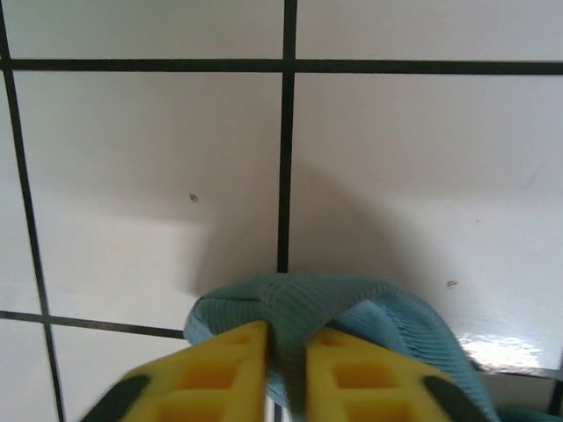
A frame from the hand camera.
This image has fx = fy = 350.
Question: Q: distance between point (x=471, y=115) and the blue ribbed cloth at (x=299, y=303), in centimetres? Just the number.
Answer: 7.6

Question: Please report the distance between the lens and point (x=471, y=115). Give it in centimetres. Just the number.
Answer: 10.4

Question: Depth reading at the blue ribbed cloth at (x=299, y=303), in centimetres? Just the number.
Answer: 8.6

